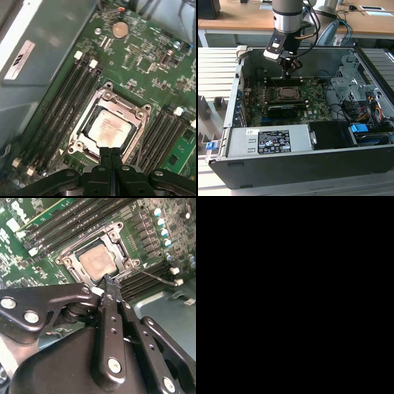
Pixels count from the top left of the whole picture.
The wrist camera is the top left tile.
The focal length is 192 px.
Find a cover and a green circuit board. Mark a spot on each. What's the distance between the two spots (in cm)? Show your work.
Cover: at (124, 103), depth ≈ 23.4 cm
Green circuit board: at (147, 61), depth ≈ 24.0 cm
Difference in the image plane ≈ 6.0 cm
Depth difference = 24.0 − 23.4 = 0.6 cm
Distance = √(difference in the image plane² + depth difference²) = √(6.0² + 0.6²) = 6.0 cm
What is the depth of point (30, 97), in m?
0.20
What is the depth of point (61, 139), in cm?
23.5
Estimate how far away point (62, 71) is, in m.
0.24
